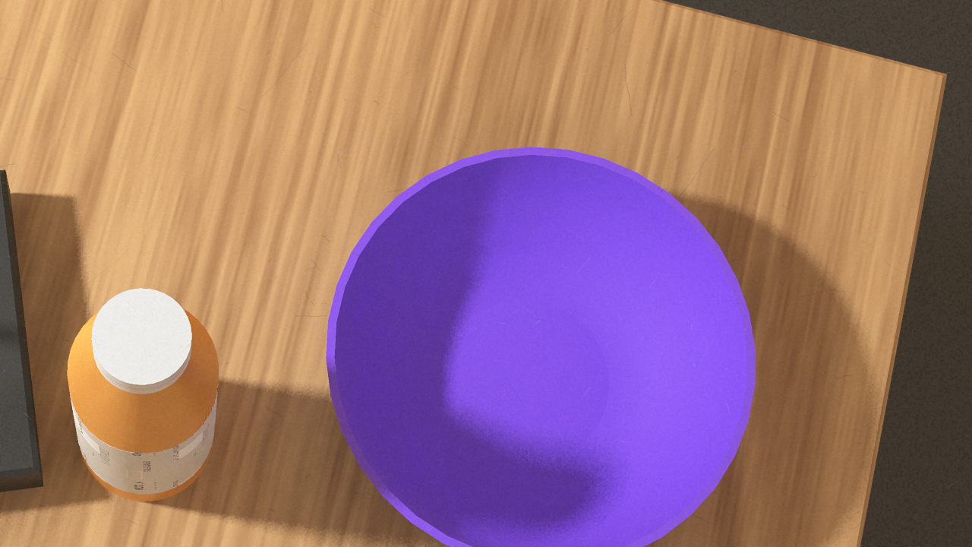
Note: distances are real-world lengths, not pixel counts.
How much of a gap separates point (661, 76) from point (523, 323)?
11.4 cm

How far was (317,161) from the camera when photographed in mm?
934

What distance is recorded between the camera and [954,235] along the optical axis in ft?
6.366

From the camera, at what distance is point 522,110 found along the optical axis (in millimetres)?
949

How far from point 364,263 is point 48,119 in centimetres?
13.7

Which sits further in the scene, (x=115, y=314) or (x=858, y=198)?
(x=858, y=198)

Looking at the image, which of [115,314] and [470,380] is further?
[470,380]

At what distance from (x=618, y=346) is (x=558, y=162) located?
0.247 feet

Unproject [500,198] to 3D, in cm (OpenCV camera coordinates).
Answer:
(0.5, -2.7, 91.1)

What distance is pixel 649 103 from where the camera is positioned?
95.6cm

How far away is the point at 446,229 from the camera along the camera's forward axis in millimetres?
910

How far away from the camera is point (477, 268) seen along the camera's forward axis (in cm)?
92.2

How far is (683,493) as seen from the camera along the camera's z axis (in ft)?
2.886

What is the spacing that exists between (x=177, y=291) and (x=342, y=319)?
7.4cm

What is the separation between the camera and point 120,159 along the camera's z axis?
0.925m

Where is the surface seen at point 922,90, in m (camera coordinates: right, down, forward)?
(0.169, -0.071, 0.971)

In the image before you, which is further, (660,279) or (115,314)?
(660,279)

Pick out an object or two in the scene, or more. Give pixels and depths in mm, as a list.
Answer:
- bottle (143, 395): 770 mm
